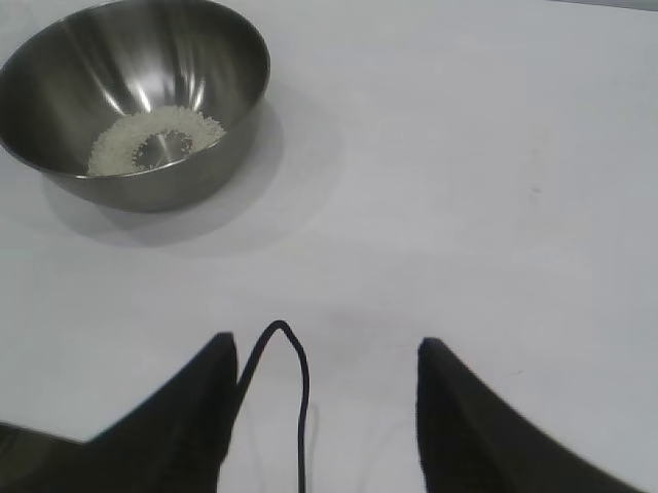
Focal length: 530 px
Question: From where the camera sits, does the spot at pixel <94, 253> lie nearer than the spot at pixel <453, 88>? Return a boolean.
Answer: True

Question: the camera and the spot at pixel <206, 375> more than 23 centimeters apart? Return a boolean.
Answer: False

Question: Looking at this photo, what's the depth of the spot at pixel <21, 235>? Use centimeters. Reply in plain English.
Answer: About 39.2 centimeters.

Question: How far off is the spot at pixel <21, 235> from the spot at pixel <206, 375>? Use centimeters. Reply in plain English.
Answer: Roughly 36.0 centimeters in a straight line.

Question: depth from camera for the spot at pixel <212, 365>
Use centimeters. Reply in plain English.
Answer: Somewhere near 10.2 centimeters.

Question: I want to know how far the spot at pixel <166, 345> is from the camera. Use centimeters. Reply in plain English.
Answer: Estimated at 33.6 centimeters.

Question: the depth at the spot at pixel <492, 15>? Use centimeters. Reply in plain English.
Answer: Around 51.6 centimeters.

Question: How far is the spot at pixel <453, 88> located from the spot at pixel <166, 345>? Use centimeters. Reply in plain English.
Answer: roughly 31.4 centimeters

